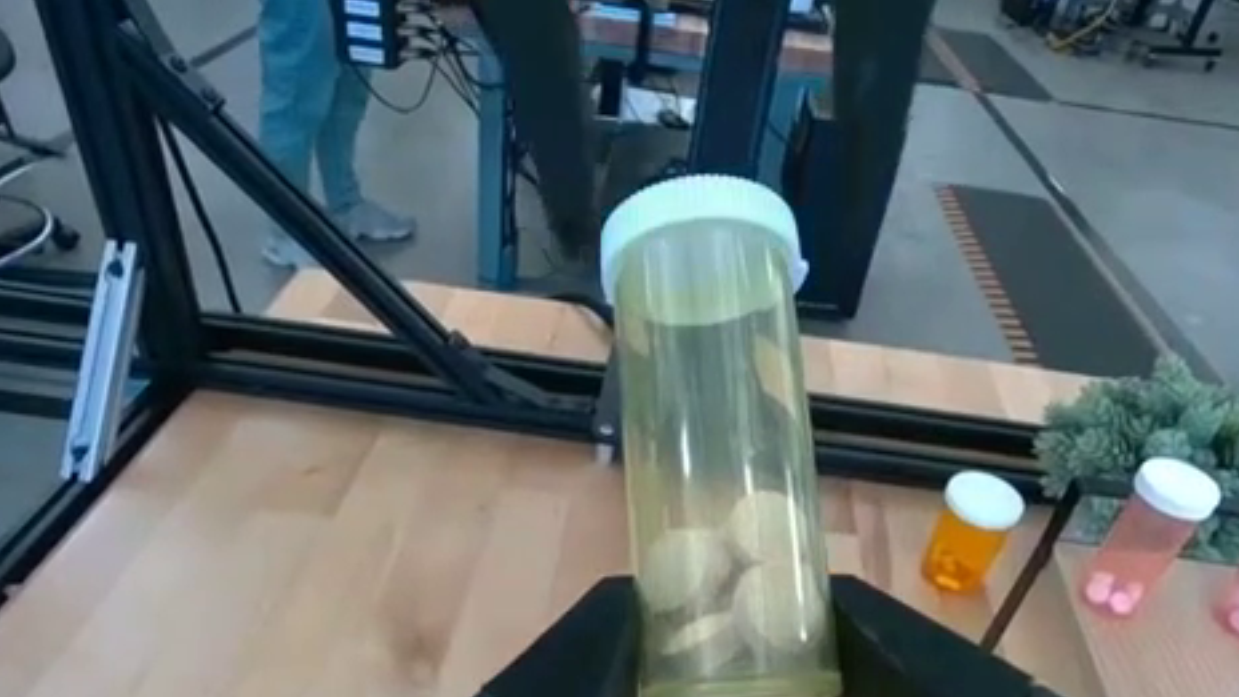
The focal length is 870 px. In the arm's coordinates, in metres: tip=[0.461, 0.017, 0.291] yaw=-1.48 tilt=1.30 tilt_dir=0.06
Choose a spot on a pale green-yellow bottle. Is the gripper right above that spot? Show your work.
Pale green-yellow bottle: at (724, 474)
Going straight down, the gripper lands at: (748, 612)
Offset right in the image ~ -0.006 m
Offset up in the image ~ 0.003 m
Image right, in the arm's axes = (cos(yaw), sin(yaw)) = (cos(-1.48), sin(-1.48)) = (0.091, -0.996)
Image up, in the arm's axes = (-sin(yaw), cos(yaw)) = (0.996, 0.091)
Move = offset right * image right + offset up * image up = -0.006 * (0.091, -0.996) + 0.003 * (0.996, 0.091) = (0.002, 0.006) m
Goal = tip + move = (0.461, 0.017) + (0.002, 0.006) = (0.463, 0.023) m
Length of the move = sqrt(0.002**2 + 0.006**2) = 0.006 m
Lined up (within 0.02 m)? 0.006 < 0.02, so yes
